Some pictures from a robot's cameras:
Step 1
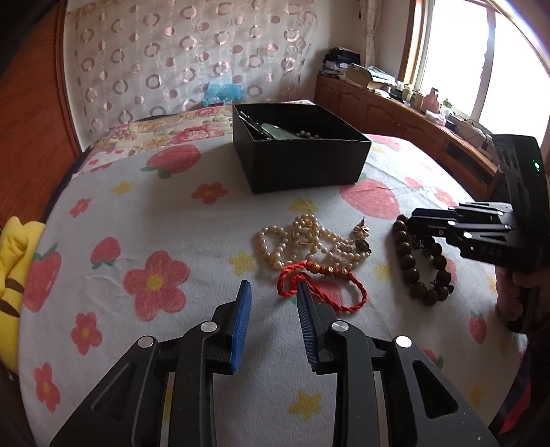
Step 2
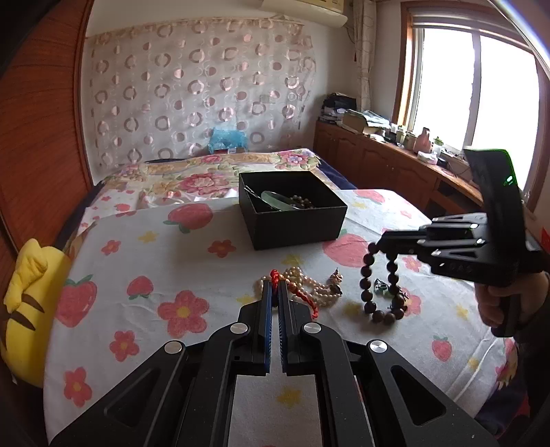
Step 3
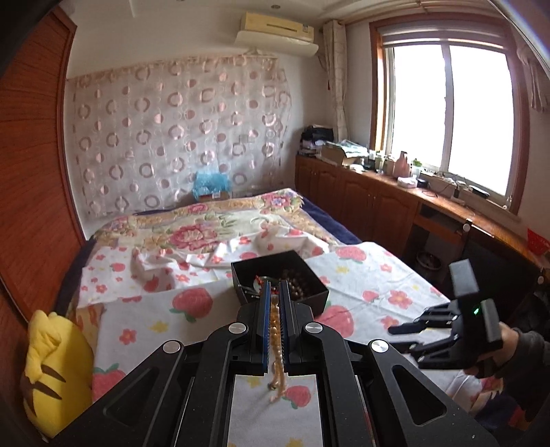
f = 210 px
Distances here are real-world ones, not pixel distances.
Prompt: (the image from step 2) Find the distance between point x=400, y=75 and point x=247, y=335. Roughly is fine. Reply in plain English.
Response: The 3D distance between point x=400, y=75 and point x=247, y=335 comes to 2.28 m.

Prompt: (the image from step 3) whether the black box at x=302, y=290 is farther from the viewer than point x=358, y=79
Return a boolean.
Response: false

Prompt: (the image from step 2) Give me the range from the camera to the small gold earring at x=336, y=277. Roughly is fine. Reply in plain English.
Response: The distance from the camera to the small gold earring at x=336, y=277 is 0.24 m.

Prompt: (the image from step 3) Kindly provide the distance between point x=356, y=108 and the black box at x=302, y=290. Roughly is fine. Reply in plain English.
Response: Between point x=356, y=108 and the black box at x=302, y=290, the distance is 2.18 m.

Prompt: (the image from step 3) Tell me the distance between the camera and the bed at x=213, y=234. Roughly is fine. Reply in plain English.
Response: The depth of the bed at x=213, y=234 is 1.12 m.

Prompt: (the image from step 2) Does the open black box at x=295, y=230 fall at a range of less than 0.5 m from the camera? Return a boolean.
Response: true

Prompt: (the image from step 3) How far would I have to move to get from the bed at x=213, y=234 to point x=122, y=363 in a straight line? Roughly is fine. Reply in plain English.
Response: The distance of the bed at x=213, y=234 from point x=122, y=363 is about 0.93 m.

